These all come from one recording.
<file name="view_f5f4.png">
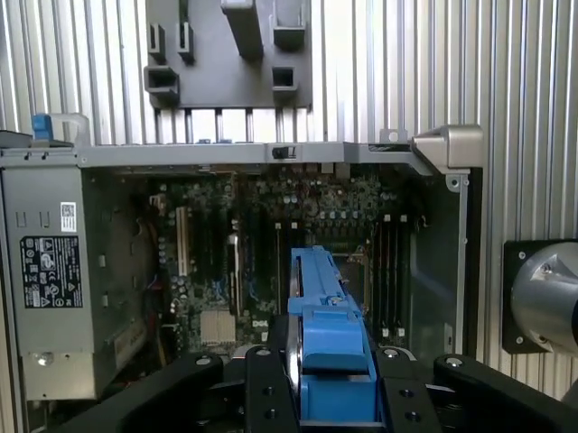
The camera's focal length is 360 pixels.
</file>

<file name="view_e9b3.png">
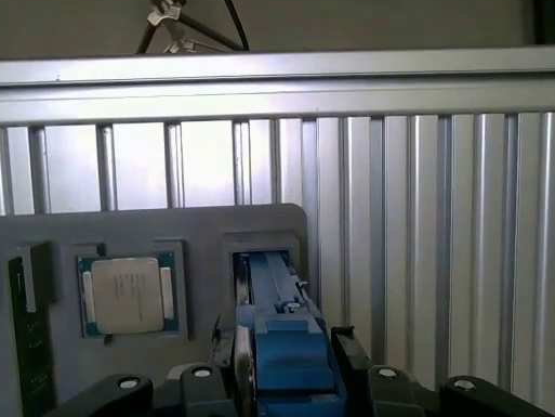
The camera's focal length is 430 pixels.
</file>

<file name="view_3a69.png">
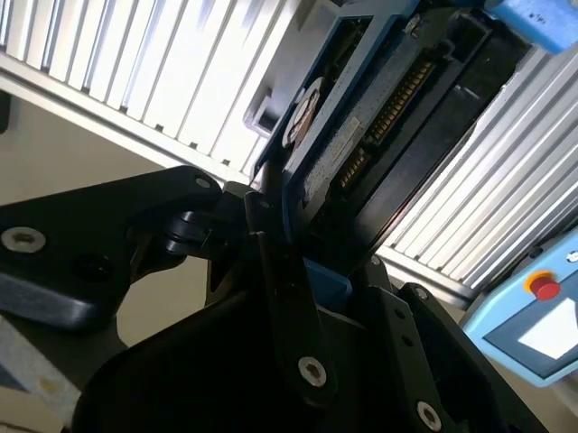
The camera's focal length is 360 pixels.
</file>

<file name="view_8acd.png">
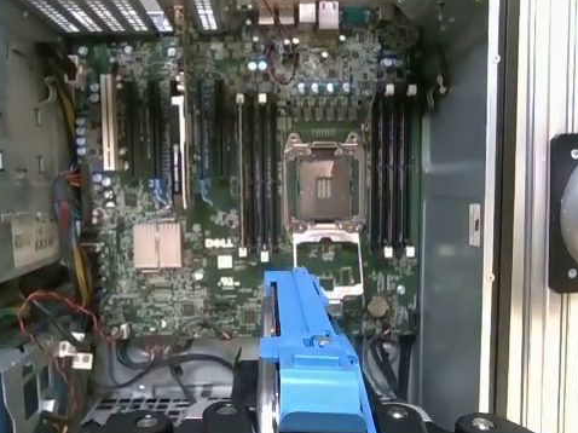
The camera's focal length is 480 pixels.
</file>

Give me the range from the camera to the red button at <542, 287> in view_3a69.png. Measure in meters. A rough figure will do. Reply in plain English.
Seen from the camera, the red button at <542, 287> in view_3a69.png lies at a depth of 0.42 meters.
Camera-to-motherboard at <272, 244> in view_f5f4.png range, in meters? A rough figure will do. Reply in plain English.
The motherboard at <272, 244> in view_f5f4.png sits 0.46 meters from the camera.
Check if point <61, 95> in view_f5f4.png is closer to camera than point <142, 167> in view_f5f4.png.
no
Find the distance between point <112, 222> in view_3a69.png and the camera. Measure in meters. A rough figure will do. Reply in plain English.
The picture puts point <112, 222> in view_3a69.png at a depth of 0.08 meters.
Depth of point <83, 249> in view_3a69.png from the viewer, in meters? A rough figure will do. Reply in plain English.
From the lens, point <83, 249> in view_3a69.png is about 0.07 meters away.
